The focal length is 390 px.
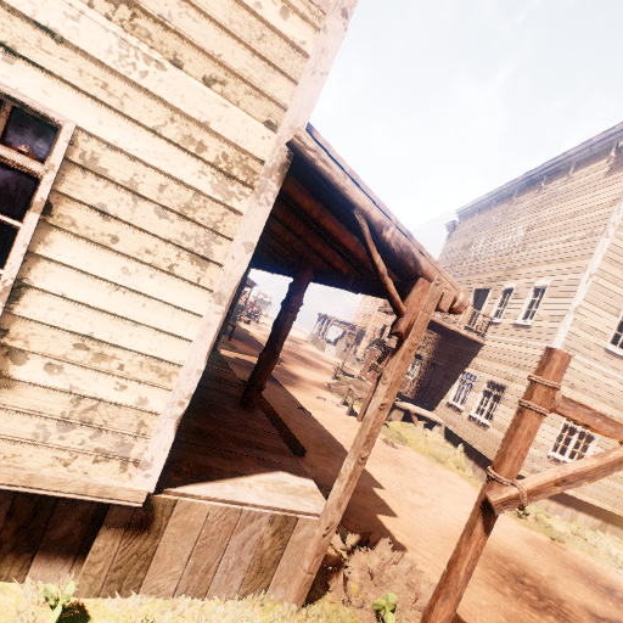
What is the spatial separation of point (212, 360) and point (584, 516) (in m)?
13.1

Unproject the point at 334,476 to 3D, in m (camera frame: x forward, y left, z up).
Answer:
(7.81, -0.48, -3.43)

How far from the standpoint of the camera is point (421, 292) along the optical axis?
147 inches

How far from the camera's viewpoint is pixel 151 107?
110 inches

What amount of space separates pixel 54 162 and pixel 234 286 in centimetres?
137

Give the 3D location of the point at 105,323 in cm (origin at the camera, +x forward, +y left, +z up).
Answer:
(286, 148, -10)

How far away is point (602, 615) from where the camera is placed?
6.49 meters

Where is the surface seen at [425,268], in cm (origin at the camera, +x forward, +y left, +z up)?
(368, -108, 39)

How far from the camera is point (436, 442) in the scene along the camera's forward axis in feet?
46.6

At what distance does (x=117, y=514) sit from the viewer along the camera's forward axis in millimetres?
3069

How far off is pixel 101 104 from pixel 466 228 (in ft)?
77.2

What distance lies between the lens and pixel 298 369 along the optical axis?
68.0ft

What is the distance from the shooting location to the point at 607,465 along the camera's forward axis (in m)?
2.93

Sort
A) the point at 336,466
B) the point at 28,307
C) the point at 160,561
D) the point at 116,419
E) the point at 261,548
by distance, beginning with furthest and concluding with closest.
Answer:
the point at 336,466
the point at 261,548
the point at 160,561
the point at 116,419
the point at 28,307

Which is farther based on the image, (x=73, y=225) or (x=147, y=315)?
(x=147, y=315)

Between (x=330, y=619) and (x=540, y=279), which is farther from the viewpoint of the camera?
(x=540, y=279)

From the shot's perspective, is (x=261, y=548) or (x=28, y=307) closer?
(x=28, y=307)

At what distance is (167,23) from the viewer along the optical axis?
275 cm

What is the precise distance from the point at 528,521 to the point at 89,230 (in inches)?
491

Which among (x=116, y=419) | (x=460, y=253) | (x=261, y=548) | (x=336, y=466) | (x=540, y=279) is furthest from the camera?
(x=460, y=253)

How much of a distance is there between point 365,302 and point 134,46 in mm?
44870

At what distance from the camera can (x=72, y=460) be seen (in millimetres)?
2903

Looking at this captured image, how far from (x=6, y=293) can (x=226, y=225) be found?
1.51 meters
